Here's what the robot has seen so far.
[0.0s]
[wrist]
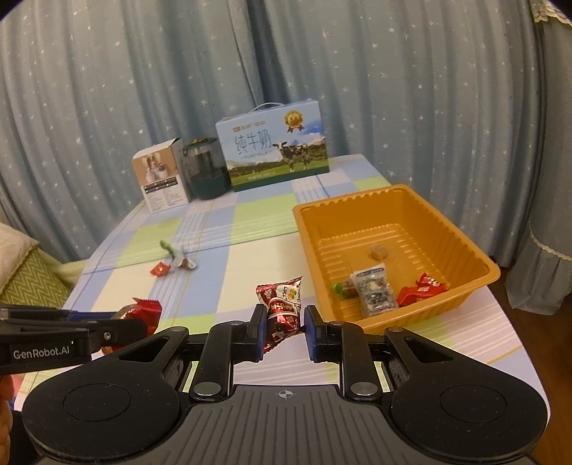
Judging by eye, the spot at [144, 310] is 17.7 cm from the camera.
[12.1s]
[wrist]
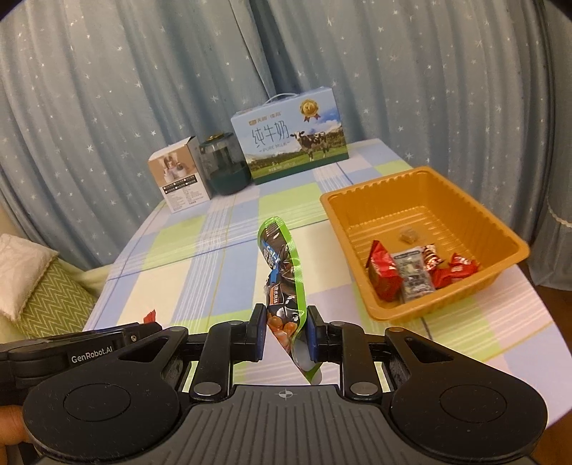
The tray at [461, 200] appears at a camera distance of 33.5 cm.
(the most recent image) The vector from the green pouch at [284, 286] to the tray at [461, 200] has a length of 33.7 cm.
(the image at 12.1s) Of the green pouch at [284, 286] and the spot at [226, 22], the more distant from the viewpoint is the spot at [226, 22].
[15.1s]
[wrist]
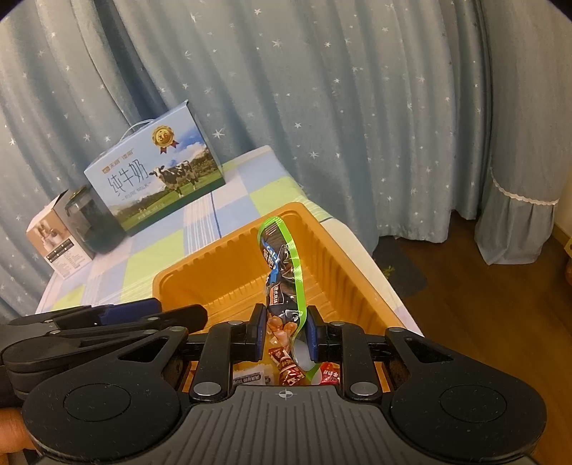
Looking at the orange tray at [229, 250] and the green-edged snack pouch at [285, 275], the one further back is the orange tray.
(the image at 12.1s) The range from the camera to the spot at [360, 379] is 6.1 cm.
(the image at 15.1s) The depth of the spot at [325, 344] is 9.3 cm.
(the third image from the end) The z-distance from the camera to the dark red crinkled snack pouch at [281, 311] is 14.1 cm.
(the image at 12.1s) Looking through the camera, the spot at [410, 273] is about 30.0 cm away.
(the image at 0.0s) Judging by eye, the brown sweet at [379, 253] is 39.6 cm from the camera.
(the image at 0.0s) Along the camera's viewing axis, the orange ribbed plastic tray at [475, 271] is 26.9 cm out.
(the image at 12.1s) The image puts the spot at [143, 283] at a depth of 52.3 cm.
